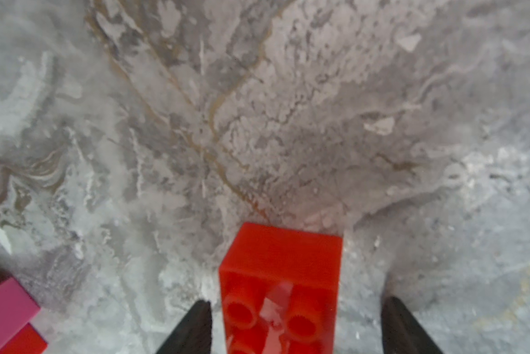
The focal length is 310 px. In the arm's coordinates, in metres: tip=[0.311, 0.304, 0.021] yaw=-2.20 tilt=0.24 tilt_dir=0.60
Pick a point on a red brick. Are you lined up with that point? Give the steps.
Red brick: at (282, 266)
Where the gripper would land: (301, 317)
Offset right in the image ≈ -0.004 m
Offset up in the image ≈ 0.022 m
Image right, in the arm's axes = (cos(yaw), sin(yaw)) = (cos(-2.20), sin(-2.20)) = (-0.589, -0.808)
Image up, in the arm's axes = (-sin(yaw), cos(yaw)) = (0.808, -0.589)
Move = offset right · image right + offset up · image up = -0.004 · (-0.589, -0.808) + 0.022 · (0.808, -0.589) = (0.020, -0.010) m
Target = tip + move = (0.311, 0.304) + (0.020, -0.010) = (0.331, 0.294) m
Length of the move = √(0.020² + (-0.010)²) = 0.022 m
Lined up (within 0.02 m)? 0.022 ≥ 0.02, so no
